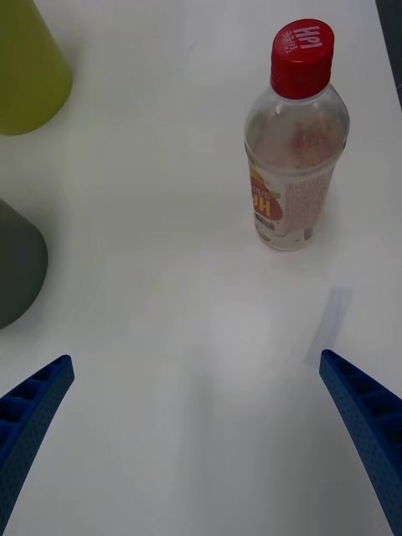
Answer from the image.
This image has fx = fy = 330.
Q1. Between the plastic bottle and the green bin seen at (25, 72), which is further from where the shot was taken? Use a full sentence.
A1. Of the green bin seen at (25, 72) and the plastic bottle, the more distant from the viewpoint is the green bin.

Q2. Width across the plastic bottle, please. In cm, please. Use a full sentence.
A2. Side to side, the width of the plastic bottle is about 6.5 centimeters.

Q3. Estimate depth: the gray bin seen at (17, 265). In cm, please. Use a full sentence.
A3. From the lens, the gray bin seen at (17, 265) is about 35.2 centimeters away.

